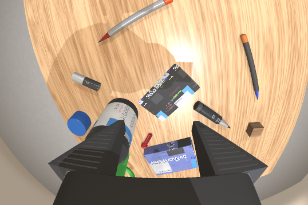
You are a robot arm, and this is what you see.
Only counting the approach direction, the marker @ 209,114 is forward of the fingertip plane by 0.087 meters.
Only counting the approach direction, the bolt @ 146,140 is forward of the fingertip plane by 0.096 meters.
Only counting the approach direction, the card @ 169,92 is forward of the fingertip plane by 0.104 meters.
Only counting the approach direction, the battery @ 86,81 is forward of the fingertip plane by 0.094 meters.
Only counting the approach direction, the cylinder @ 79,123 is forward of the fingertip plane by 0.081 meters.
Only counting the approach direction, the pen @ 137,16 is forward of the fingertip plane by 0.096 meters.
